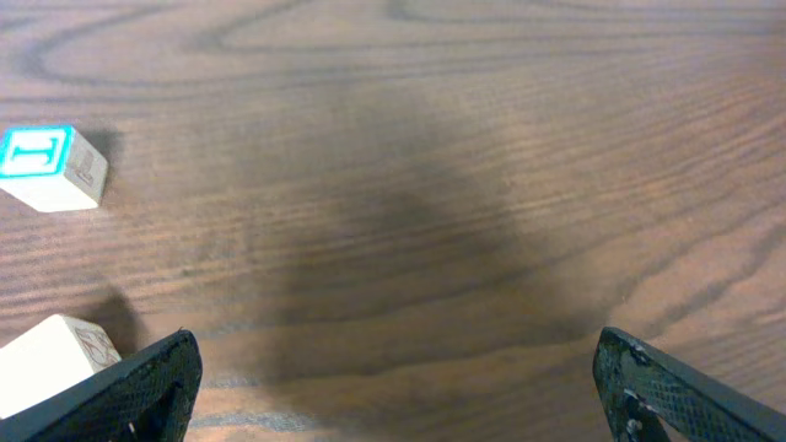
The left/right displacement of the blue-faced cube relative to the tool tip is 16 cm left.
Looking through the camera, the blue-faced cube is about 18 cm away.
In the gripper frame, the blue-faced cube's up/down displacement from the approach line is 2 cm up.
